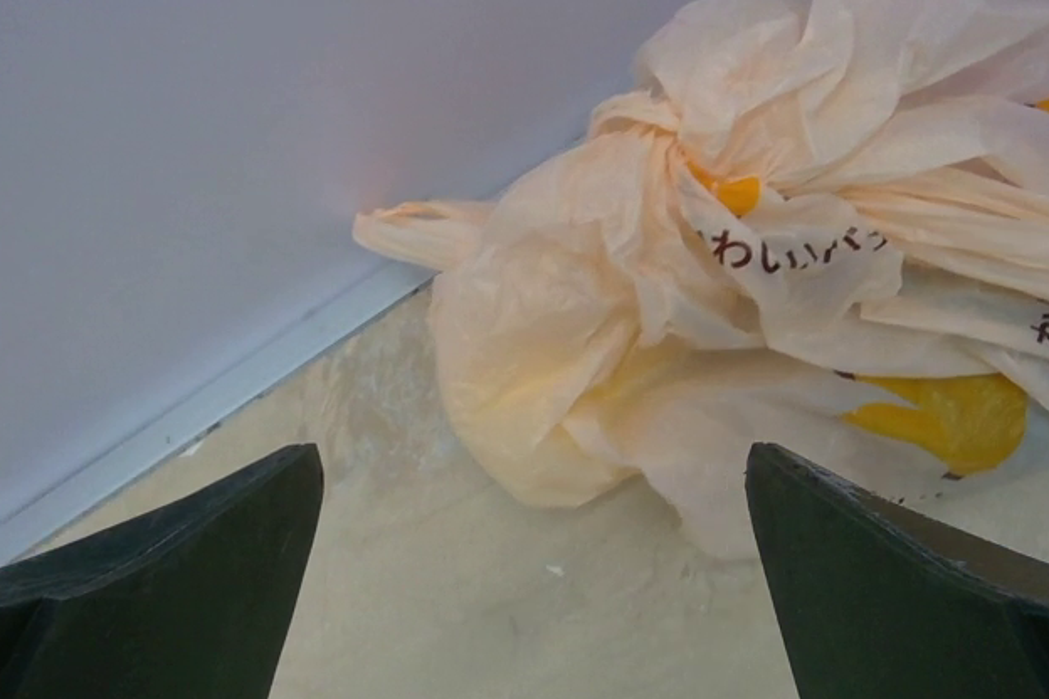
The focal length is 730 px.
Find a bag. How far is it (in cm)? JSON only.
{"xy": [826, 257], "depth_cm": 19.0}
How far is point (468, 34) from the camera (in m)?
0.295
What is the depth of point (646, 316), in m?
0.205
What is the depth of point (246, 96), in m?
0.264
